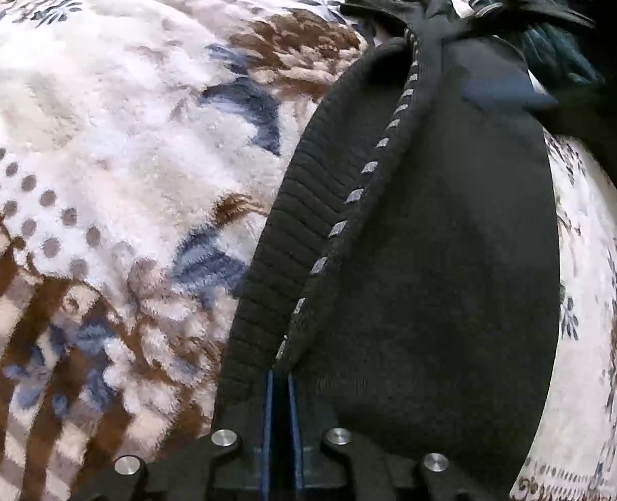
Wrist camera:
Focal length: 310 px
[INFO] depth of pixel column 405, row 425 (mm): 114
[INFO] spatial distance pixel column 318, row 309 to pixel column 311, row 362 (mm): 21
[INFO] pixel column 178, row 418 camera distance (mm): 108
